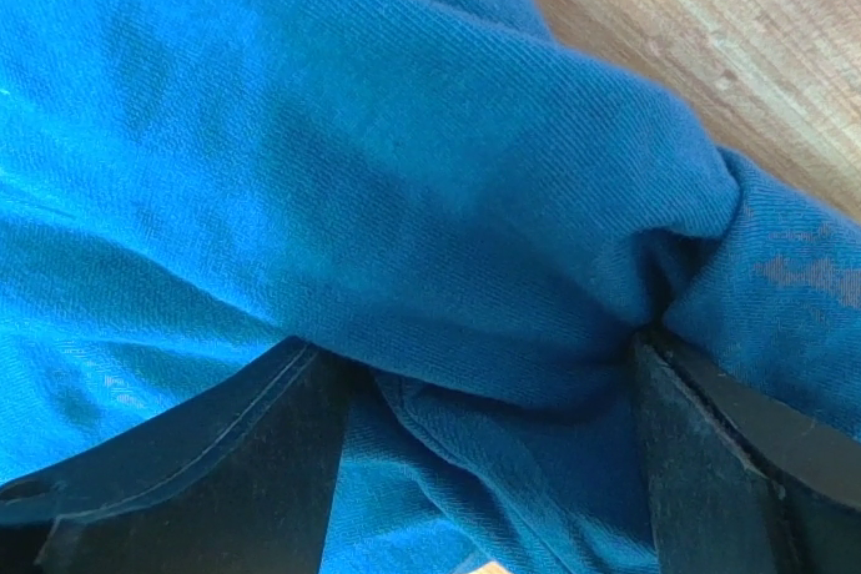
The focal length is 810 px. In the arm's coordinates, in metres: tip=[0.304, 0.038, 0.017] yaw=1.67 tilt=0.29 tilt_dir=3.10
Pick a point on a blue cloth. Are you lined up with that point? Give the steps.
Blue cloth: pixel (157, 109)
Spot straight below the gripper: (490, 337)
Gap right in the picture ≈ -0.047 m
Gap up in the picture ≈ 0.050 m
Picture right, in the arm's axes = (cos(yaw), sin(yaw)) = (cos(1.67), sin(1.67)) = (-0.099, 0.995)
Picture up, in the arm's axes = (-sin(yaw), cos(yaw)) = (-0.995, -0.099)
Move = gap right · picture right + gap up · picture up = -0.047 · (-0.099, 0.995) + 0.050 · (-0.995, -0.099) = (-0.045, -0.052) m
Goal = tip + move = (0.304, 0.038) + (-0.045, -0.052) = (0.259, -0.014) m
Length of the move = √((-0.045)² + (-0.052)²) = 0.069 m
Lined up (within 0.02 m)? 0.069 ≥ 0.02, so no
